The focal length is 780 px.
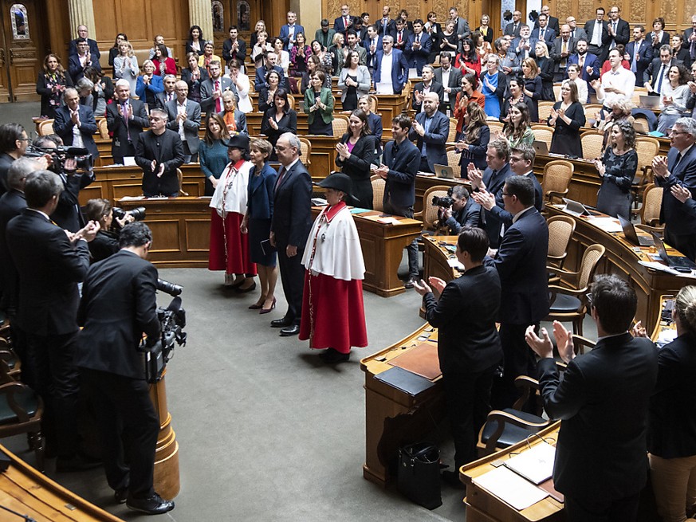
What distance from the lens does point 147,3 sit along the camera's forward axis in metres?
18.1

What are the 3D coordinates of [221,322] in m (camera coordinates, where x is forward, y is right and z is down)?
(7.79, -1.27, 0.62)

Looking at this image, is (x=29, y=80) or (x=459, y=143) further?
(x=29, y=80)

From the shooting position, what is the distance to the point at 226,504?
486 cm

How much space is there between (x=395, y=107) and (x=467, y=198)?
8.18 meters

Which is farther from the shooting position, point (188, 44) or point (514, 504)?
point (188, 44)

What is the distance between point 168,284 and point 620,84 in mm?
9524

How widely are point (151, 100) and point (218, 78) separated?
1.24 meters

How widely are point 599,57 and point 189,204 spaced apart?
392 inches

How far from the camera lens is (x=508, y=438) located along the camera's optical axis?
4496mm

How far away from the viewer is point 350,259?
6426 millimetres

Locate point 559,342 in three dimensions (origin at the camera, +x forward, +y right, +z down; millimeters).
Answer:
(3506, 955, 368)

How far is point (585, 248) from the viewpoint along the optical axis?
25.8 feet

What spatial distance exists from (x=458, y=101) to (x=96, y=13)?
9983mm

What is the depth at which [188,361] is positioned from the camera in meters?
6.93

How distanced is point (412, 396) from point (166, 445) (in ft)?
5.21

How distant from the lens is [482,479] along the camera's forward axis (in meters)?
3.78

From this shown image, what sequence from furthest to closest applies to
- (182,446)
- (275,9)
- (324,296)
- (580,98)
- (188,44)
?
(275,9)
(188,44)
(580,98)
(324,296)
(182,446)

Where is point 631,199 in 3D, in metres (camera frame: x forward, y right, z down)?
(8.23, 3.00, -0.65)

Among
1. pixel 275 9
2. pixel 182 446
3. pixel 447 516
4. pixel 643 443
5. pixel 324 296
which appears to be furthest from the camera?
pixel 275 9

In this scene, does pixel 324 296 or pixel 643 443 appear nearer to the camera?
pixel 643 443

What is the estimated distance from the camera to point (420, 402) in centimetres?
473

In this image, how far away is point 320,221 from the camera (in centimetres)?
659
